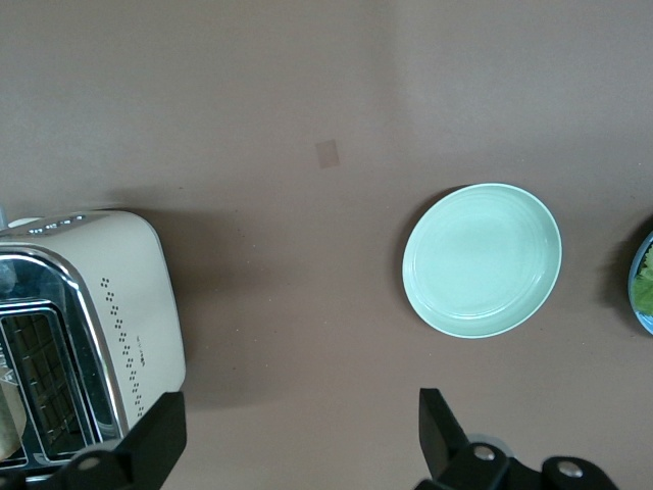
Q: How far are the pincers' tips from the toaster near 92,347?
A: 23.7 cm
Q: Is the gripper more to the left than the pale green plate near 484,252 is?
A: yes
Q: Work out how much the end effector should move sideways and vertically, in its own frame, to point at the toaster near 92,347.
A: 18.1 cm to the left, 3.0 cm down
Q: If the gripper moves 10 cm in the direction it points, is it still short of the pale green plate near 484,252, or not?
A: yes
